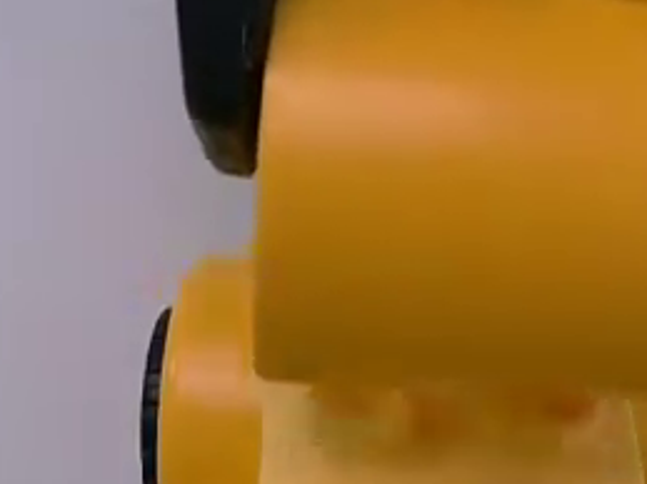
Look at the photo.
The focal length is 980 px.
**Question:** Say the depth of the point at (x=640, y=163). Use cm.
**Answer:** 6.0 centimetres

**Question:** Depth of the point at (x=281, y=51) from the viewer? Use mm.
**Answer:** 64 millimetres

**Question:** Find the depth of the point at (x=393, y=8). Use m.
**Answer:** 0.066 metres

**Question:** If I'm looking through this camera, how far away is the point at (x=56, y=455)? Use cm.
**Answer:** 12.9 centimetres

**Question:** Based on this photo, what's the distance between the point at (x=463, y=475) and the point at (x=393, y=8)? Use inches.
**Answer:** 1.5 inches

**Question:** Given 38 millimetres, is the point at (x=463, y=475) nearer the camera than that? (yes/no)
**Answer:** no

